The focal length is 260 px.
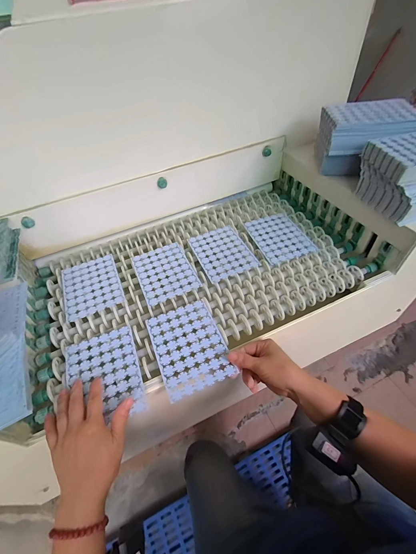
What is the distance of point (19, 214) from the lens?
0.552 metres

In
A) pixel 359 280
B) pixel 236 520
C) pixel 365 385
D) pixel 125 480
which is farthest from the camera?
pixel 365 385

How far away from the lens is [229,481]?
565mm

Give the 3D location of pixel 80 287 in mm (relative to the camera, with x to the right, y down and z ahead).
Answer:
(-276, 23, 563)

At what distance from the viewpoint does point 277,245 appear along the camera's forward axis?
0.601m

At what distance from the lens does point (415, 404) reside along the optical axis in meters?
1.187

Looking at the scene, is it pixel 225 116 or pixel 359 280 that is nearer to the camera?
pixel 359 280

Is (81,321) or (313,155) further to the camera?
(313,155)

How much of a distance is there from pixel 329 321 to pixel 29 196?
34.52 inches

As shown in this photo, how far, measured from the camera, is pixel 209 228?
67.9 centimetres

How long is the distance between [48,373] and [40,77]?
510 mm

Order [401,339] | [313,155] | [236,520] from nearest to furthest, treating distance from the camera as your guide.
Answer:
[236,520] → [313,155] → [401,339]

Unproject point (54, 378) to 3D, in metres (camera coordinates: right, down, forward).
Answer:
(-0.263, 0.173, 0.447)

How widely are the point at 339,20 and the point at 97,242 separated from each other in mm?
758

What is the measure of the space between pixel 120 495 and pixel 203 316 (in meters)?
1.017

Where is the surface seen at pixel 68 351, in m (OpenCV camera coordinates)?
(-0.246, 0.132, 0.460)

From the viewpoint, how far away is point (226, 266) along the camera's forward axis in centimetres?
57.0

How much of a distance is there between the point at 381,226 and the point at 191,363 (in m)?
0.451

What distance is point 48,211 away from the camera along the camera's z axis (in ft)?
1.943

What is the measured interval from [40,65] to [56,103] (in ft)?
0.196

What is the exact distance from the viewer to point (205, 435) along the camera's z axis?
114.9cm

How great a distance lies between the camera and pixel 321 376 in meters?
1.314
